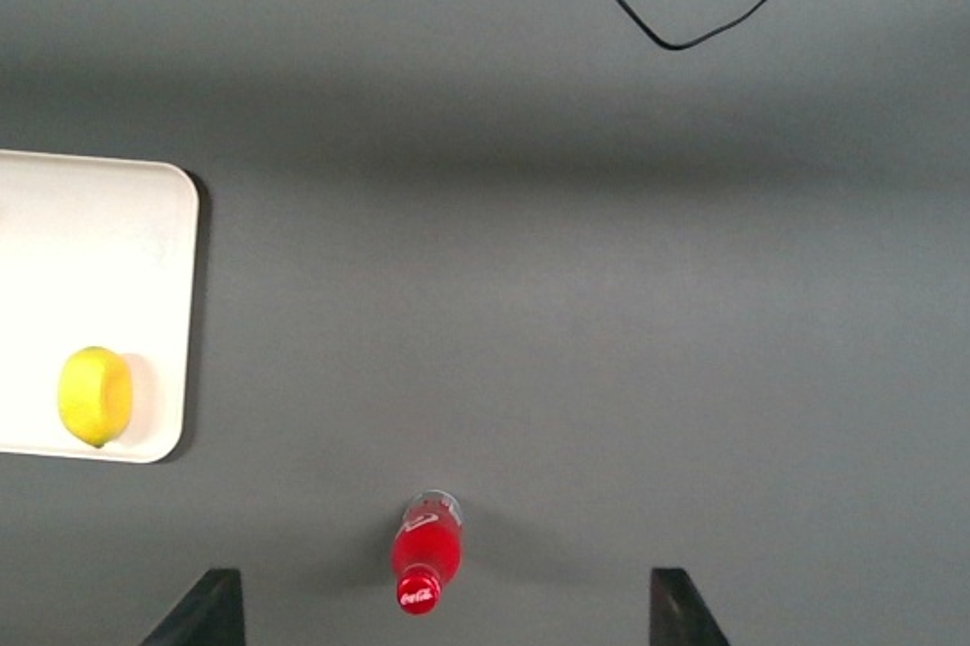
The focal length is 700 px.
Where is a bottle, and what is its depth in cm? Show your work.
Location: (428, 541)
Edges: (392, 552), (460, 552)
Span in pixels = 460 - 392 = 68 px
Real span ≈ 5.0 cm
Distance from the camera = focal length × real span / span in pixels = 700 × 5.0 / 68 = 51.5 cm
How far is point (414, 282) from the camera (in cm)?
62.2
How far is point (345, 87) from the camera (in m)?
0.623
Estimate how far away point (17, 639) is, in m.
0.612
